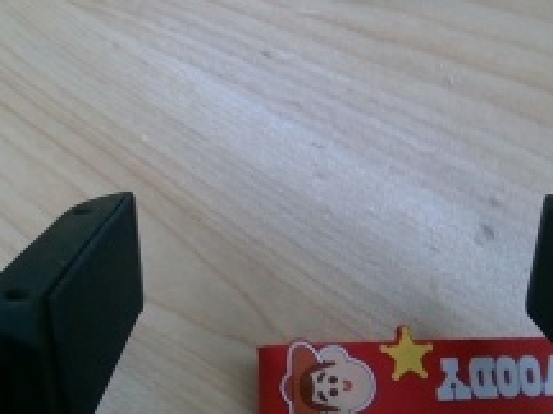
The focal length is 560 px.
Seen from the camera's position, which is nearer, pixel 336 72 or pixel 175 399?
pixel 175 399

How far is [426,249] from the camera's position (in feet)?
0.42

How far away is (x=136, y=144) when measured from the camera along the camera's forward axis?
13.8 centimetres

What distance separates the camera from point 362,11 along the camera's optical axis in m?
0.15

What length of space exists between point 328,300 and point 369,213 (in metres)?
0.02

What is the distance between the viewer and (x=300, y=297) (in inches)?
4.91

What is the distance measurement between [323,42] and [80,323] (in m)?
0.10

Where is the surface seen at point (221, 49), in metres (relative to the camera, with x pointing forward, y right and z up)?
(0.147, -0.014, 0.042)

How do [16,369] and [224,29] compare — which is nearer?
[16,369]

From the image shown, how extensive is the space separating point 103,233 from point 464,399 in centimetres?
7.3

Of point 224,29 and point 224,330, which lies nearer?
point 224,330

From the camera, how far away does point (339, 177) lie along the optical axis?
0.13m

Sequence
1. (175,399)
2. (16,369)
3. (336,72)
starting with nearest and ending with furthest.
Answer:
(16,369) < (175,399) < (336,72)

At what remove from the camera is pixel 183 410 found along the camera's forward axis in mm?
117

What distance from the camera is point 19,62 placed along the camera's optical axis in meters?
0.15

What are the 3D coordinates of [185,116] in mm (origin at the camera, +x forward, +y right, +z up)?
(141, -23, 23)

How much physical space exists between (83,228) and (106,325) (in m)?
0.01

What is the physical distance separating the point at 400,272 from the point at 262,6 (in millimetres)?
81

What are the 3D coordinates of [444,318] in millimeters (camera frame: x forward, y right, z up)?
(123, 37, -25)

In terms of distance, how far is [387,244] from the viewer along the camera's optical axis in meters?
0.13

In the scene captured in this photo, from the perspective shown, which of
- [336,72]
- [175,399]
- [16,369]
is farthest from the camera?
[336,72]

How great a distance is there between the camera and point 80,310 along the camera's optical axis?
0.07m
